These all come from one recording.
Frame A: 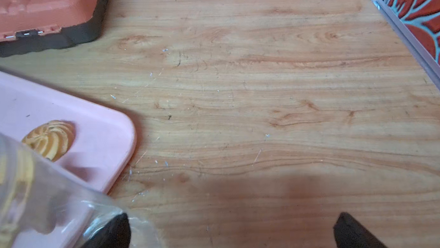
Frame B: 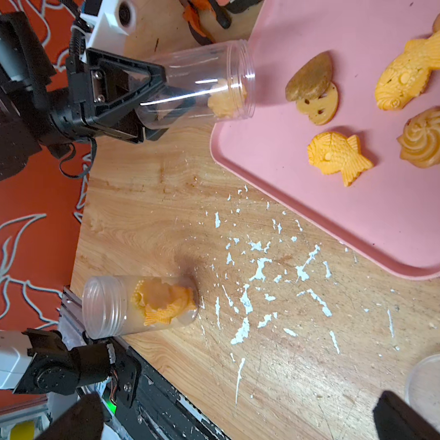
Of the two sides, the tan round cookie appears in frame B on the right.
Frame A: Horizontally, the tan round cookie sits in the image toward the left.
